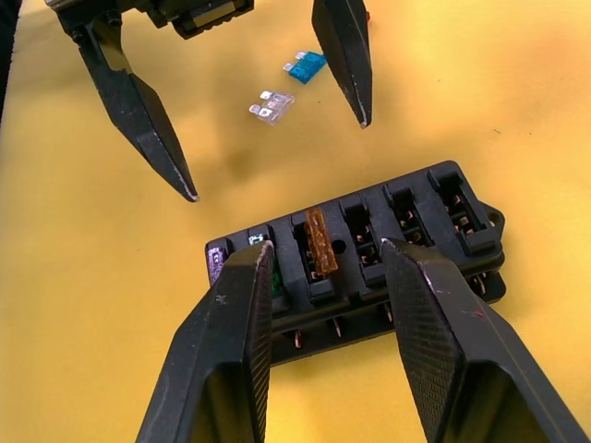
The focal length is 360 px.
Of the teal fuse at (305, 65) and the surface at (98, 53), the more remote from the camera is the teal fuse at (305, 65).
The distance between the lens and the pale grey fuse at (272, 104) is 7 in.
The estimated depth of the surface at (394, 292) from the camera is 4 in.
Measured in 3D, the distance from the teal fuse at (305, 65) to the pale grey fuse at (272, 104) is 1 in.
From the viewpoint of this photo, the surface at (423, 382) is 3 in away.
The z-distance from the camera to the surface at (448, 220) is 4 in.
